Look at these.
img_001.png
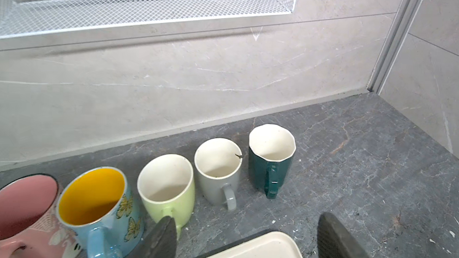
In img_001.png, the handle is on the left.
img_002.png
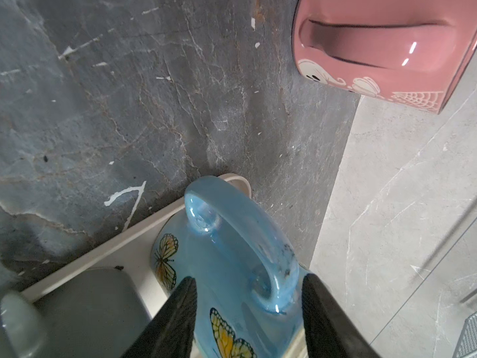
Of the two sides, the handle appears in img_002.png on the right.
